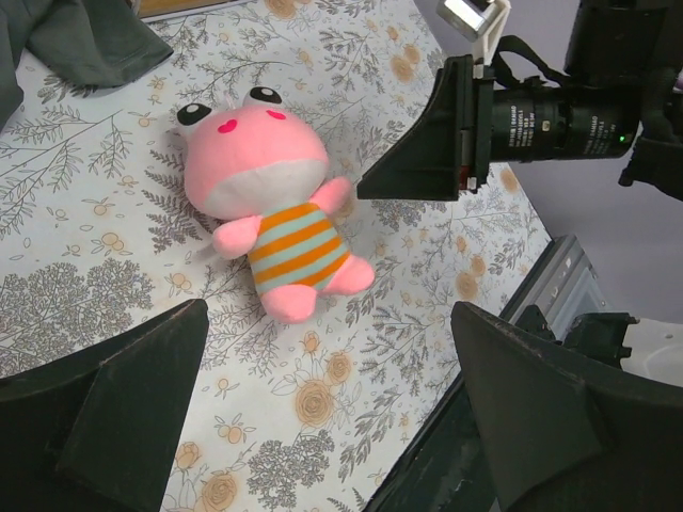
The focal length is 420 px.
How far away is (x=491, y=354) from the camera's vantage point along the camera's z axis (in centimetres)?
11.4

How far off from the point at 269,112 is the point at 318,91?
170 millimetres

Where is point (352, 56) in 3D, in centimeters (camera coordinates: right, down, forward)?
(2.4, -25.3, 51.7)

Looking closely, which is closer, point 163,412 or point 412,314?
point 163,412

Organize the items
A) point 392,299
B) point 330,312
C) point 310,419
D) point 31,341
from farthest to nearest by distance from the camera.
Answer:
1. point 392,299
2. point 330,312
3. point 310,419
4. point 31,341

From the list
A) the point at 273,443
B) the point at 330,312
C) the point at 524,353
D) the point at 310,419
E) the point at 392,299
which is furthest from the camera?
the point at 392,299

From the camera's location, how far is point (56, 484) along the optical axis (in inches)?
2.79

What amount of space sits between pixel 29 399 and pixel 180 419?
6.7 centimetres

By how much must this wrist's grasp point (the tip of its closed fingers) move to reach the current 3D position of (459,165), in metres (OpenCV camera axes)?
(0.093, -0.086, 0.155)

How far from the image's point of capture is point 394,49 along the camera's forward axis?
0.564 metres

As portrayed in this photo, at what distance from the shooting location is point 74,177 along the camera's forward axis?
1.041ft

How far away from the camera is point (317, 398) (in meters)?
0.387

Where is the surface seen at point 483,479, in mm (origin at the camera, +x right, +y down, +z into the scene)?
(173, 251, 474)

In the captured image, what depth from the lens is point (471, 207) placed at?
22.74 inches

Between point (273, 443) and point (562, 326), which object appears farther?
point (562, 326)

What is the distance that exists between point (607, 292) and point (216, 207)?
27.90 inches

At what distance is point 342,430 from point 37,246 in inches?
11.57

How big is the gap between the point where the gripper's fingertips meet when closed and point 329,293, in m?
0.210

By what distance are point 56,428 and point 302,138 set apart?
0.953 ft

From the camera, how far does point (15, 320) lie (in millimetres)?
279

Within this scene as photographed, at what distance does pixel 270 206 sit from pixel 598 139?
9.75 inches

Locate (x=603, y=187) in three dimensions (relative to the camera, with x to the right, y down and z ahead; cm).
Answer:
(41.3, -11.1, 63.3)

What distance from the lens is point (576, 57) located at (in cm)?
28.2

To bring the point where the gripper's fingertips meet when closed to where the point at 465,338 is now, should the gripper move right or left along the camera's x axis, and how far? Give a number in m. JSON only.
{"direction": "right", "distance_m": 0.044}

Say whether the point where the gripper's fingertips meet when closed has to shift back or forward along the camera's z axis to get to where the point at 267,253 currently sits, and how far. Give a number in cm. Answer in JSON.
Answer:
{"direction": "forward", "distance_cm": 18.0}

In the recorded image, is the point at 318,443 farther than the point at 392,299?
No

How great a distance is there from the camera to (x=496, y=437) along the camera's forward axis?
0.111 m
